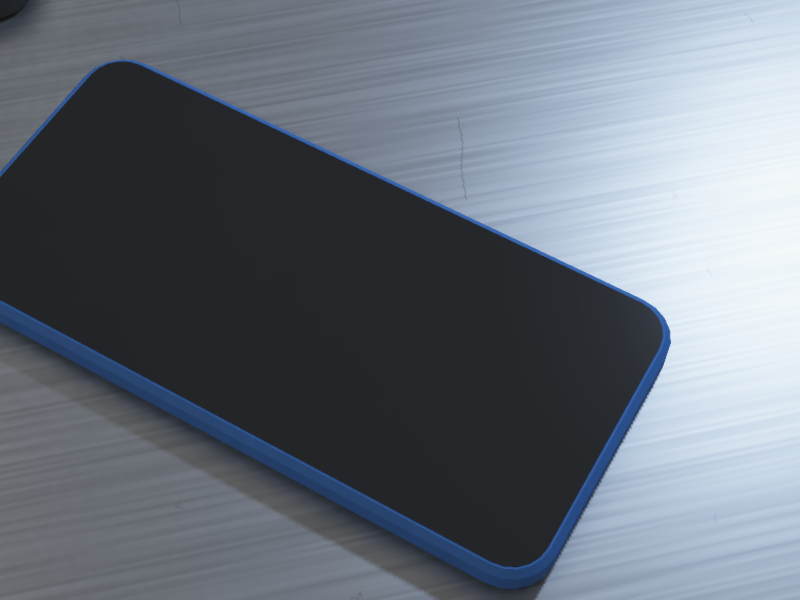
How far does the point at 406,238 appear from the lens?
0.348 m

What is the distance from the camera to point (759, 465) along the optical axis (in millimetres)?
329

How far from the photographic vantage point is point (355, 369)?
33.0 centimetres

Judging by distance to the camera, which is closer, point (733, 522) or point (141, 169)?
point (733, 522)

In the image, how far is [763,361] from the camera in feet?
1.124

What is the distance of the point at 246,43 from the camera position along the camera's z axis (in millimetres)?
388

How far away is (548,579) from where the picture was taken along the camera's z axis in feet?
1.032

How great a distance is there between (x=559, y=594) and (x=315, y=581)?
0.049 m

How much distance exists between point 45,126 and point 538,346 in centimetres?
12.6

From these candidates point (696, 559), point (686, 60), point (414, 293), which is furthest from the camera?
point (686, 60)

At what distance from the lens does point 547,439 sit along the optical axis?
322 millimetres

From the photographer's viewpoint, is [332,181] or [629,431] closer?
[629,431]

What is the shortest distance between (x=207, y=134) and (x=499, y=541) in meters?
0.120

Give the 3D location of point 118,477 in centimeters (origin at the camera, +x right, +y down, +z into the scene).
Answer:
(-5.9, 3.7, 32.4)

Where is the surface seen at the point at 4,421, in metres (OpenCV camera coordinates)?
(-0.084, 0.026, 0.331)

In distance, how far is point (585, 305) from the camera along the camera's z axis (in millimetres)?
340

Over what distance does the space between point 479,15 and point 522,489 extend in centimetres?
13.6
